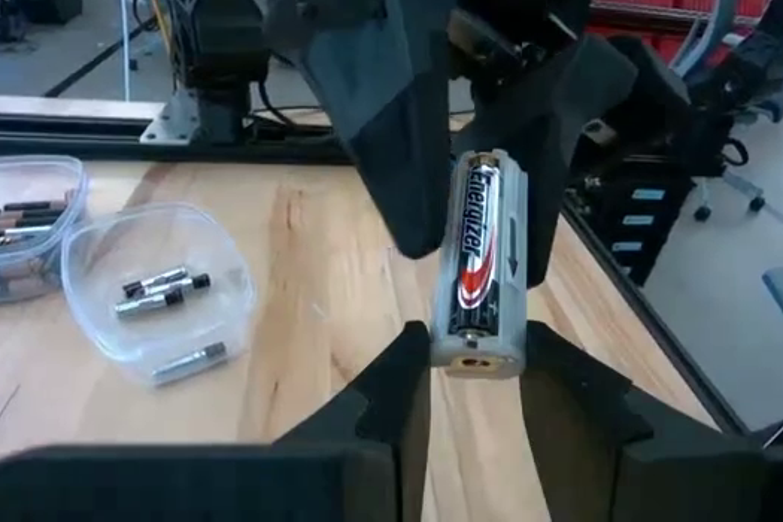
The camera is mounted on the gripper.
Query: Give the distance from the end effector fingertips to the white holder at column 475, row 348.
Result: 1.3 centimetres
Query: Which way and how far, on each of its three axes, should the hand travel to reach the battery?
A) right: 0.1 centimetres, up: 2.1 centimetres, forward: 0.6 centimetres
B) right: 0.1 centimetres, down: 2.1 centimetres, forward: 0.6 centimetres
Result: A) right: 0.1 centimetres, up: 2.1 centimetres, forward: 0.6 centimetres
